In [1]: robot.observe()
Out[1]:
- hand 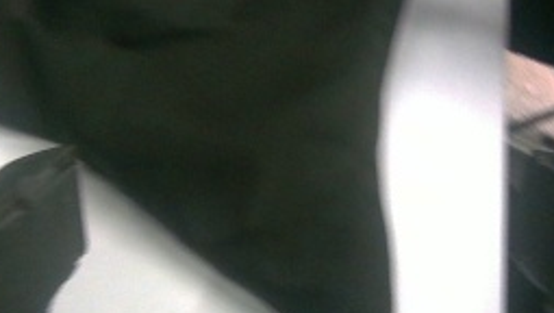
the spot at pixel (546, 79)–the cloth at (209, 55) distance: 1460 mm
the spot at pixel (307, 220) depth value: 166 mm
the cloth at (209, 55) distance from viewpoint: 213 mm
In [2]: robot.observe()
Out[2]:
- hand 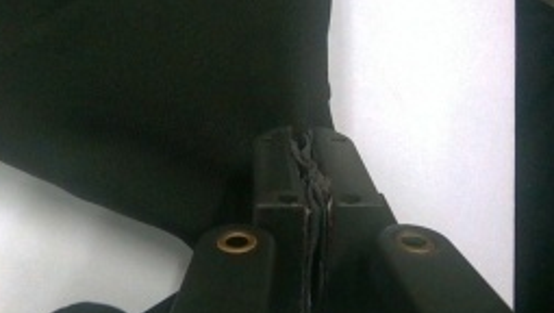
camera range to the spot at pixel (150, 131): 113 mm
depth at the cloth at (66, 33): 125 mm
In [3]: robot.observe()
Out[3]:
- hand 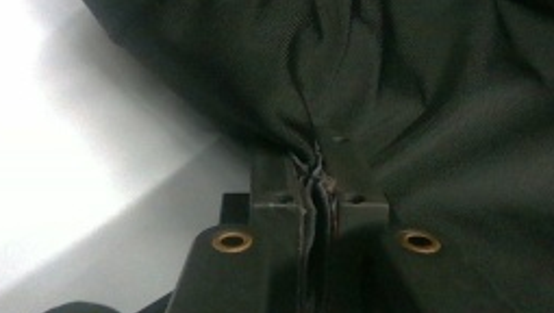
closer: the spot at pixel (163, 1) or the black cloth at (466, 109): The spot at pixel (163, 1)
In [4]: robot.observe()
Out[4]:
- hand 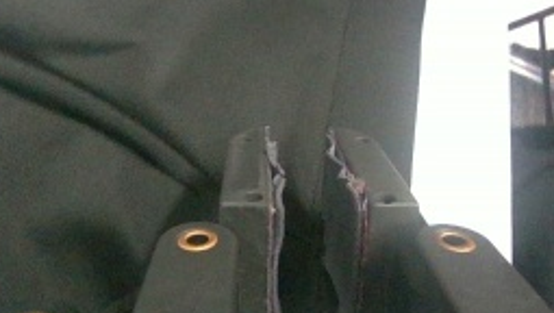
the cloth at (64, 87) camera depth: 120 mm
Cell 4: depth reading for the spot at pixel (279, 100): 153 mm
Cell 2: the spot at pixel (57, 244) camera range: 124 mm
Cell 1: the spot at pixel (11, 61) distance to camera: 184 mm
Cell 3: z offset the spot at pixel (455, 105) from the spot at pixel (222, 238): 98 mm
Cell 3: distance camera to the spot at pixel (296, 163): 100 mm
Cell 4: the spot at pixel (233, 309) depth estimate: 60 mm
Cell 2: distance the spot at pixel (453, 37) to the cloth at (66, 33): 121 mm
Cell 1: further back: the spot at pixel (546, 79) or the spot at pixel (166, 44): The spot at pixel (546, 79)
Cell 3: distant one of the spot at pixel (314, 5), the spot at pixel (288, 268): The spot at pixel (314, 5)
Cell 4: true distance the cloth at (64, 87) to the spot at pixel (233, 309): 86 mm
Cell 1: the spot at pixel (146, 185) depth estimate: 166 mm
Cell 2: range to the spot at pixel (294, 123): 122 mm
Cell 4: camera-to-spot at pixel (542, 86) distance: 1154 mm
